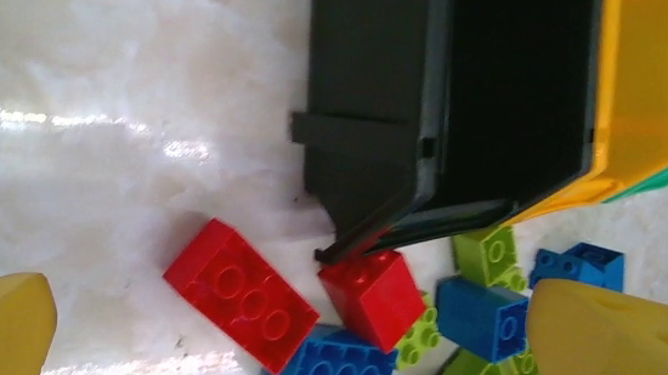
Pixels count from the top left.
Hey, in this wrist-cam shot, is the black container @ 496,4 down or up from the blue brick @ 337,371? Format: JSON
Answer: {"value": "up"}
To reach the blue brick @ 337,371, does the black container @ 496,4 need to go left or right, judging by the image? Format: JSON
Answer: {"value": "left"}
